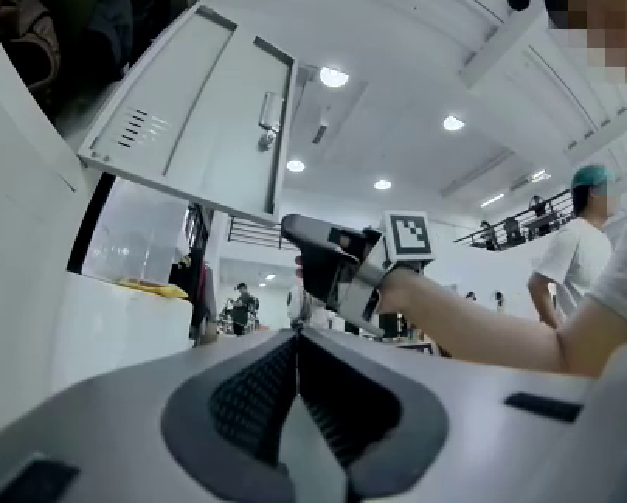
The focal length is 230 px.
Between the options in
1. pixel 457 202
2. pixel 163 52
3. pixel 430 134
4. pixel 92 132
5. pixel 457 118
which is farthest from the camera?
pixel 457 202

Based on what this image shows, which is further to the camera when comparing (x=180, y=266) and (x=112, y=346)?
(x=180, y=266)

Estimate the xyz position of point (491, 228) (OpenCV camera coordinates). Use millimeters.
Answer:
(5199, -520, 6035)

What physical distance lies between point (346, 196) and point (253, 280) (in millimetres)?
3279

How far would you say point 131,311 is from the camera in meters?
0.295

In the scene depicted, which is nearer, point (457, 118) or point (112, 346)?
point (112, 346)

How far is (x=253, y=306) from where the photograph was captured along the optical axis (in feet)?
15.478

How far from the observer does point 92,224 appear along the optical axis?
256mm

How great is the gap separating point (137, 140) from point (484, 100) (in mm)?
2093

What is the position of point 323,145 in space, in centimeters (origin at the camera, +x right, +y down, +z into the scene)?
(24.5, -230.1, 475.8)

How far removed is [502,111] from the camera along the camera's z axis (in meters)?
1.375

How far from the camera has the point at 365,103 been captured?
11.825 feet

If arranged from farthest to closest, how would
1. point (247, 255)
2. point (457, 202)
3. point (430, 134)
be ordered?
point (457, 202)
point (247, 255)
point (430, 134)

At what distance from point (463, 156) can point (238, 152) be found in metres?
5.937

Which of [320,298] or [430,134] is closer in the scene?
[320,298]

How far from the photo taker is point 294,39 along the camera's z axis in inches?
38.90

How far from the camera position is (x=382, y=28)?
1006mm

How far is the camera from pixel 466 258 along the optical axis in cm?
586.2

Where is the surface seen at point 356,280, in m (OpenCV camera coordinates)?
(0.050, 0.034, 0.278)

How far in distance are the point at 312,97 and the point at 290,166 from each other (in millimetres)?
1919

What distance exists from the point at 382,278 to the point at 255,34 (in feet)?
1.738

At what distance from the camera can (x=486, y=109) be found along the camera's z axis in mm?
1372

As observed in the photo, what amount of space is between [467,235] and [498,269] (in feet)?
4.927
